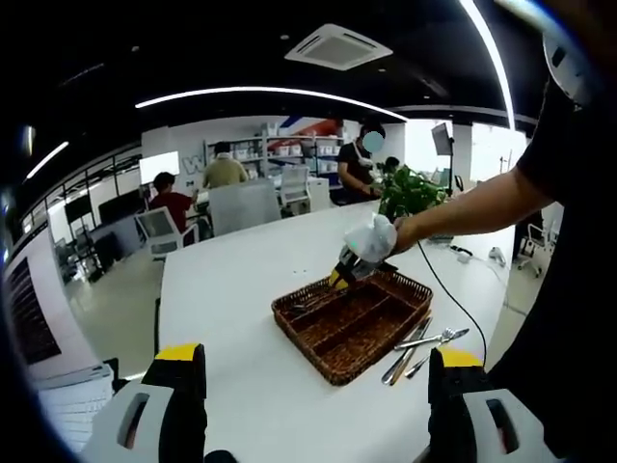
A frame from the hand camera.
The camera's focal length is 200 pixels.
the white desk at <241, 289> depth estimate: 0.59 metres
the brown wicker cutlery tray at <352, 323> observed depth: 0.42 metres
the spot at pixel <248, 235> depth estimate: 1.01 metres
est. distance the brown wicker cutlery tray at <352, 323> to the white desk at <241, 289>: 0.36 metres
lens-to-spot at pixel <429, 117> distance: 4.11 metres
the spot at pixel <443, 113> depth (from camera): 3.69 metres
